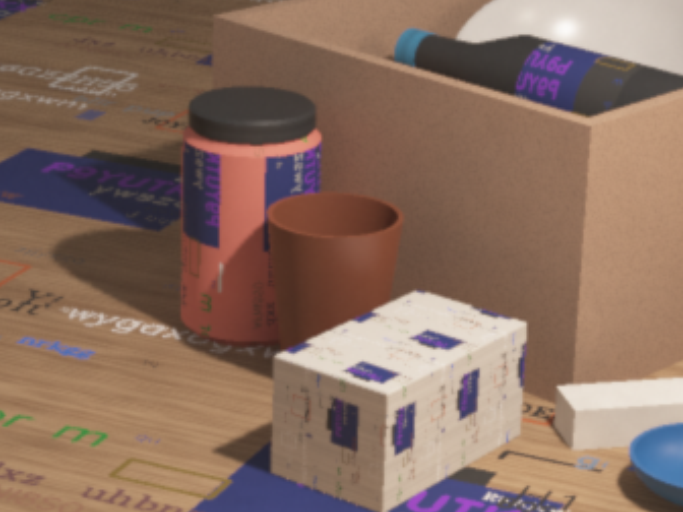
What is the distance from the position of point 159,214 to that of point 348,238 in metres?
0.351

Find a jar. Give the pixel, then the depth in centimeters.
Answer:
(232, 202), 137.5 centimeters

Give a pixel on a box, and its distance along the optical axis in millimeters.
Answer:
[397, 399], 1194 millimeters

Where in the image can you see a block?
(639, 409)

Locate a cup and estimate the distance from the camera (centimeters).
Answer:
(330,265), 131.1 centimeters

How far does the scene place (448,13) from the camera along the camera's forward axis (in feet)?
5.319

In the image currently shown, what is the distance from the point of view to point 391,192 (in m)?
1.399

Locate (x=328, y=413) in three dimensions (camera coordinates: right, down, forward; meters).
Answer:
(-0.007, 0.081, 1.214)

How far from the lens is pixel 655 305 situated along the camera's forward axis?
1.375 m

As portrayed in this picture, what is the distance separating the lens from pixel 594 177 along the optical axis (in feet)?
4.249

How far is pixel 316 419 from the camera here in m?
1.220

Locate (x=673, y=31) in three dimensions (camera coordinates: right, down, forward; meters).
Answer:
(0.225, -0.152, 1.582)

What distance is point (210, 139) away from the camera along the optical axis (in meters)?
1.374

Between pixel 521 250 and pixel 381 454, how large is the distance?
0.192 metres

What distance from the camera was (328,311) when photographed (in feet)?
4.345

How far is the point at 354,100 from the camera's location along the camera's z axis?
1402 millimetres
